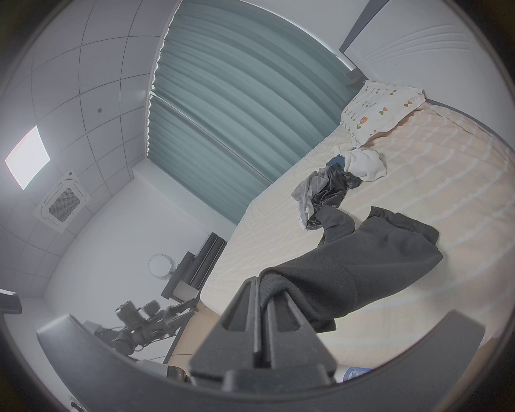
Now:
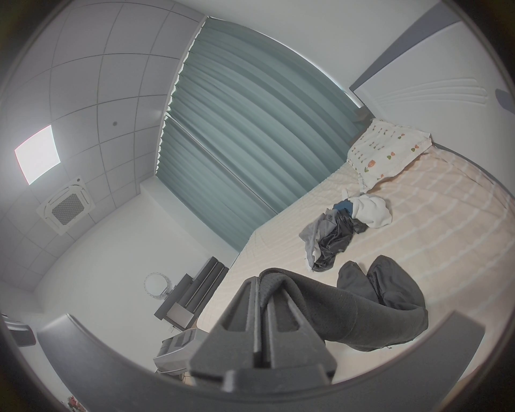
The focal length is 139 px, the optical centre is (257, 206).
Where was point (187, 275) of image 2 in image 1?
[188, 253]
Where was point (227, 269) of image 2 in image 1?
[226, 242]
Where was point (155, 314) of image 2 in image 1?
[162, 294]
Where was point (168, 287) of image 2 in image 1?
[171, 267]
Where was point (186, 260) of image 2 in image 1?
[186, 239]
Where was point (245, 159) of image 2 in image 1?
[236, 130]
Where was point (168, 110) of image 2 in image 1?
[153, 89]
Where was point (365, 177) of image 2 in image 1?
[358, 134]
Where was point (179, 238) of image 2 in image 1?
[177, 217]
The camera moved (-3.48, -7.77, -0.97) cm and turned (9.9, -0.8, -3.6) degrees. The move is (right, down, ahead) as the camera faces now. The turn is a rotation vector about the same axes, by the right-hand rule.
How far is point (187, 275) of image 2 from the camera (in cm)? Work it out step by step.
Match in image 1: (188, 253)
Lens distortion: too large to triangulate
Depth by eye ≈ 236.2 cm
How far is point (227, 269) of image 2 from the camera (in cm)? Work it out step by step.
Match in image 1: (226, 242)
Lens distortion: small
Without the rotation = (226, 242) rotated by (-9.9, 0.8, 3.6) degrees = (223, 267)
Parallax in x = 223 − 227 = -4 px, too small to triangulate
Depth by eye ≈ 287.1 cm
